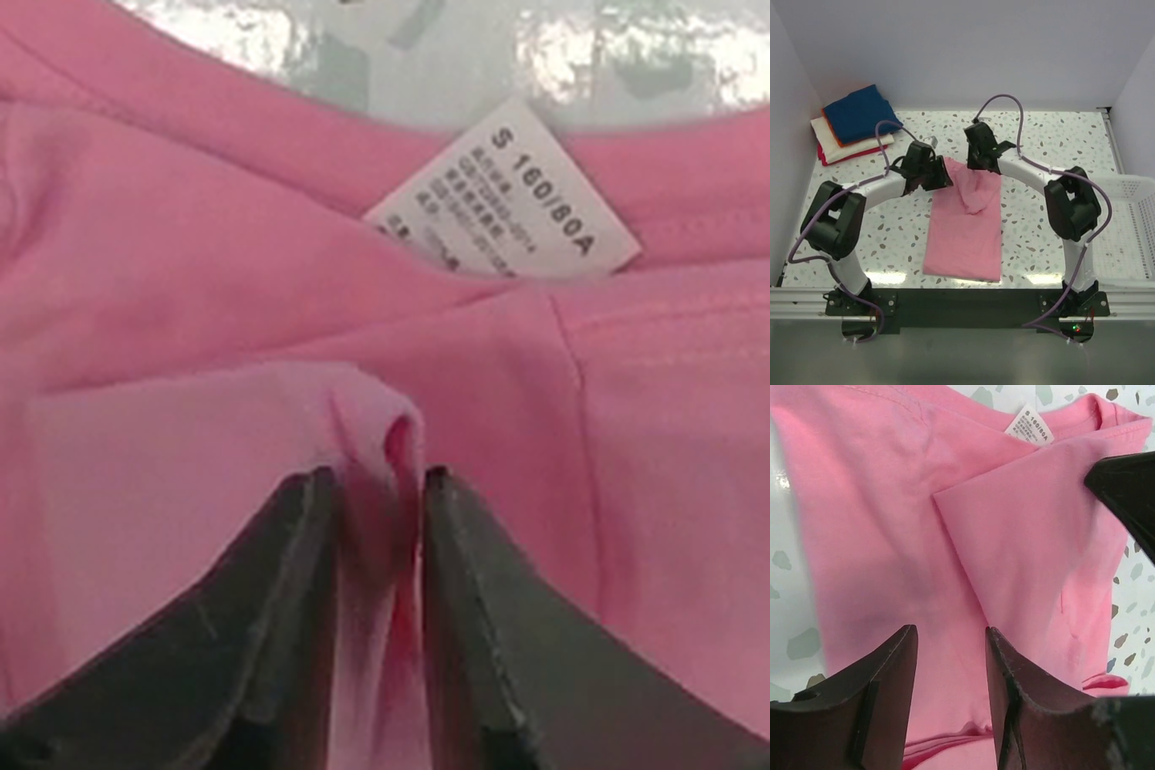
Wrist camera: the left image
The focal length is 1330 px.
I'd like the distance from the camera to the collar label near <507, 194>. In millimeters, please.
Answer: 200 millimeters
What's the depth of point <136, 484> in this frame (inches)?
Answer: 8.0 inches
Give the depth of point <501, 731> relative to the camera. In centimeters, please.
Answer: 7.9 centimeters
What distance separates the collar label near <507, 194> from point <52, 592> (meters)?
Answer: 0.099 meters
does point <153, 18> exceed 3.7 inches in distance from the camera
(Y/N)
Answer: Y
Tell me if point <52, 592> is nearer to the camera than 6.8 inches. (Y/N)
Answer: N
